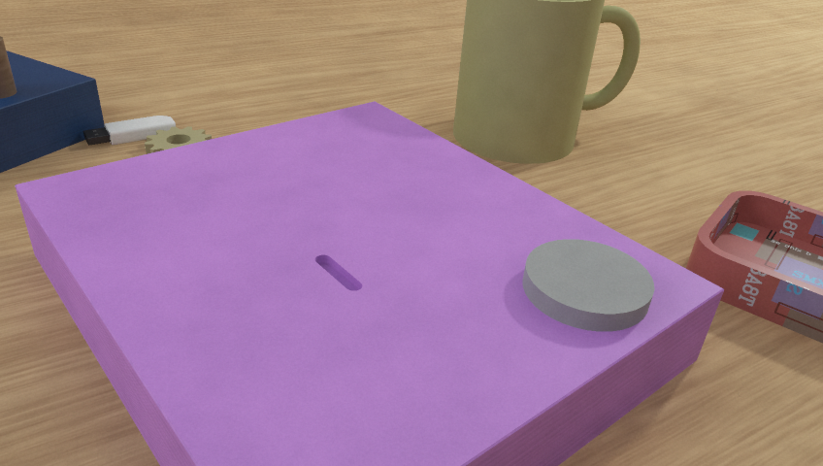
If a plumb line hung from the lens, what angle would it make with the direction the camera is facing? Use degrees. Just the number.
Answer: 58
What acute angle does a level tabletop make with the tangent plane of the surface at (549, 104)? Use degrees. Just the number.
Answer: 90
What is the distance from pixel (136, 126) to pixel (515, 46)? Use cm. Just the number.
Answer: 22.3
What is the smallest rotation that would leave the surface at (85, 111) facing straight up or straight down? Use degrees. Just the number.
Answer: 90
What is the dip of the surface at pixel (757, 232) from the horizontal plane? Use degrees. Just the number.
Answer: 0
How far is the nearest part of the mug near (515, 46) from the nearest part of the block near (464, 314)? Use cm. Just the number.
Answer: 5.6
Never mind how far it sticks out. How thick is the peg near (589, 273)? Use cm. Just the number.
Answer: 4.4
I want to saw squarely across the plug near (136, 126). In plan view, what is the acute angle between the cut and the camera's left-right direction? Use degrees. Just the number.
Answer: 55
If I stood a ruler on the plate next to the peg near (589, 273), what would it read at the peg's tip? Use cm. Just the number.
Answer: 0.7
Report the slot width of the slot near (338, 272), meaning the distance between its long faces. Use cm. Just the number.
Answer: 0.6
